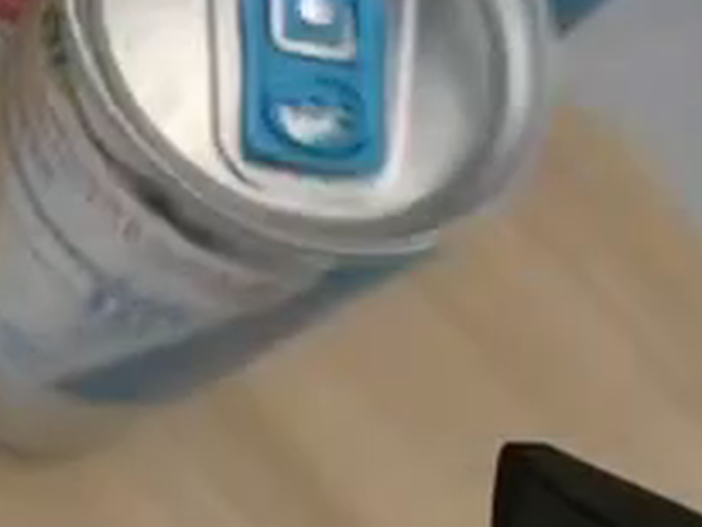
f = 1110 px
distance from camera to point (x=621, y=241)	30.5 centimeters
camera-nearest of point (x=354, y=402) and the blue-tabbed can at (x=285, y=49)	the blue-tabbed can at (x=285, y=49)
point (x=474, y=432) camera distance	26.5 centimeters
real distance point (x=669, y=422) to the blue-tabbed can at (x=285, y=49)	21.1 centimeters
distance from camera to point (x=669, y=422)	29.2 centimeters
point (x=402, y=15) depth	11.5 centimeters
depth of point (x=255, y=80)	10.4 centimeters
distance camera to point (x=186, y=138)	10.1 centimeters
